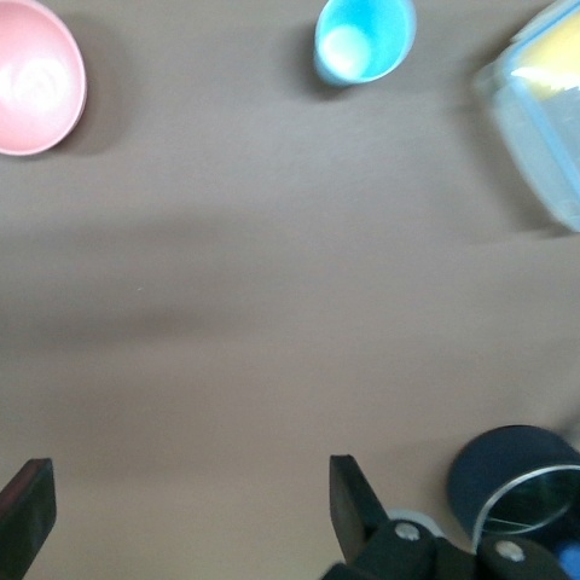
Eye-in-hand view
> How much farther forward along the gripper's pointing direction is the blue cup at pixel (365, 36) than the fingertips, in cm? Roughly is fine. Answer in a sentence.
The forward offset of the blue cup at pixel (365, 36) from the gripper's fingertips along the gripper's axis is 31 centimetres.
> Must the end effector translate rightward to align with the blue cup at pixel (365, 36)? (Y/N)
Y
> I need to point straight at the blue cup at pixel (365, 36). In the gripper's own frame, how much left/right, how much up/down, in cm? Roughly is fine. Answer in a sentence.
Aligning the claw with the blue cup at pixel (365, 36) in the gripper's own frame takes 15 centimetres to the right and 27 centimetres up.
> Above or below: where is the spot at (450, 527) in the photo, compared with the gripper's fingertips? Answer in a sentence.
The spot at (450, 527) appears below the gripper's fingertips in the photo.
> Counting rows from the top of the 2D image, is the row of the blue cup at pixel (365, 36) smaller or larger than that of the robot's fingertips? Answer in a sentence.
The row number is smaller for the blue cup at pixel (365, 36).
